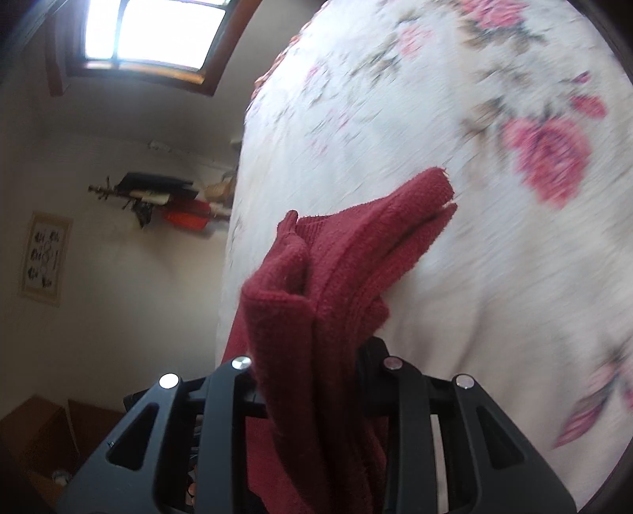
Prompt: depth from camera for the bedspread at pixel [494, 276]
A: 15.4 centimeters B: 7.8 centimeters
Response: A

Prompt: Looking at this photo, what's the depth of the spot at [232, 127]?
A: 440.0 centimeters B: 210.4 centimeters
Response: B

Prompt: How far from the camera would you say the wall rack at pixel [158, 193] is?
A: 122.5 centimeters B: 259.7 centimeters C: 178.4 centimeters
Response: C

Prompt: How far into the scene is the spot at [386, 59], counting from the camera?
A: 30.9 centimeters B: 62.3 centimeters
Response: A

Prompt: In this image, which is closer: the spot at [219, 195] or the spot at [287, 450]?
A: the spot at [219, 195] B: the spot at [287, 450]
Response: B

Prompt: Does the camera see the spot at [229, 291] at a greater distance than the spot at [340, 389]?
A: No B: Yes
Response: B

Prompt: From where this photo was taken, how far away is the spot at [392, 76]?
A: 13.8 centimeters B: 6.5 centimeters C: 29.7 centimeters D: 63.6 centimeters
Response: C

